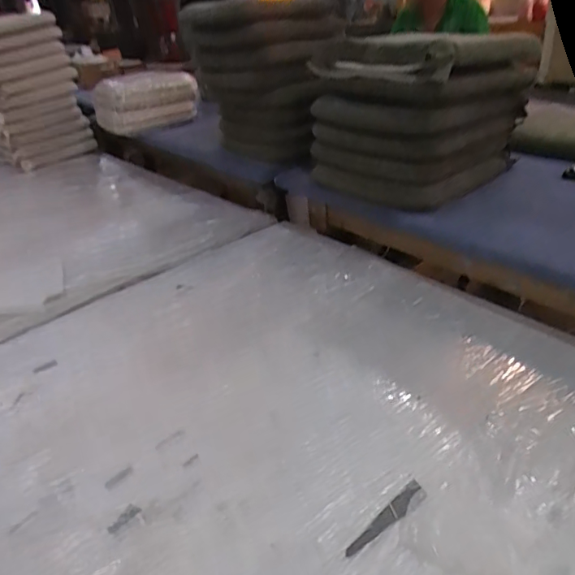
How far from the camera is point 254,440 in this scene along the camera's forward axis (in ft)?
2.872

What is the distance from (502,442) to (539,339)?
12.43 inches

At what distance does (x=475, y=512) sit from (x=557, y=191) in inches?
36.28

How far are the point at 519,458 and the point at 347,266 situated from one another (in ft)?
2.192

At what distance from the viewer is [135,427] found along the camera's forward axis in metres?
0.929

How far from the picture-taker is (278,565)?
2.243ft

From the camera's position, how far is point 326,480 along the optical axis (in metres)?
0.787

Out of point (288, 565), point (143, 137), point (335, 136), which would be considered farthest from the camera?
point (143, 137)

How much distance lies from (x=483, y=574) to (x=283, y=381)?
1.550 feet

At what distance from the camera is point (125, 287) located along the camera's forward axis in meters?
1.399

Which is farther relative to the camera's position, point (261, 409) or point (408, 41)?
point (408, 41)

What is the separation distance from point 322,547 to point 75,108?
257.4 centimetres

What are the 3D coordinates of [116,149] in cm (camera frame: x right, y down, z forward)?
(-93.0, -75.4, 270.6)

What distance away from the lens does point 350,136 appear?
136.5cm

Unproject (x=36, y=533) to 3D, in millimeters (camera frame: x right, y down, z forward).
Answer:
(-389, 381, 769)

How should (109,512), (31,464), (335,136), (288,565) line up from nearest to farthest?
(288,565) < (109,512) < (31,464) < (335,136)

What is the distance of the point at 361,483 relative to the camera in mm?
770

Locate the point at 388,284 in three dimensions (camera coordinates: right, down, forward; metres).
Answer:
(0.251, -0.007, 1.232)

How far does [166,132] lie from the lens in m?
2.187

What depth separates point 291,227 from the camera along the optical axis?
1555 millimetres

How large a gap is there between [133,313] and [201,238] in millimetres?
391

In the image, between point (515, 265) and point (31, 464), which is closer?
point (31, 464)

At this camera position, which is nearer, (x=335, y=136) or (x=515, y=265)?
(x=515, y=265)
